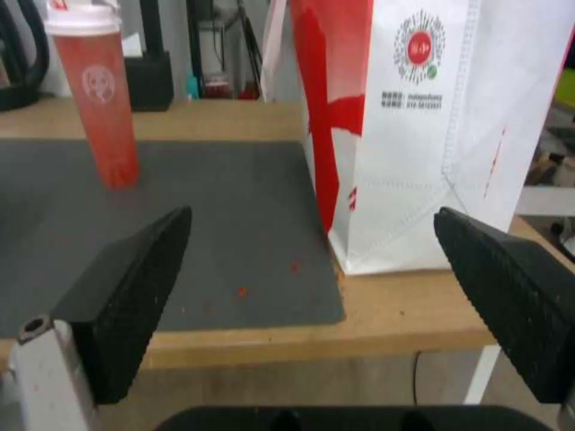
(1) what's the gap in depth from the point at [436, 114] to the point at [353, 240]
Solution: Roughly 5.2cm.
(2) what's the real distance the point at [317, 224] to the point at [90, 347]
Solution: Around 36.2cm, point to point.
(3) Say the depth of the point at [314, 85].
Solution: 33.5cm, roughly.
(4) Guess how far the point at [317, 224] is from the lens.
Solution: Depth: 41.8cm.
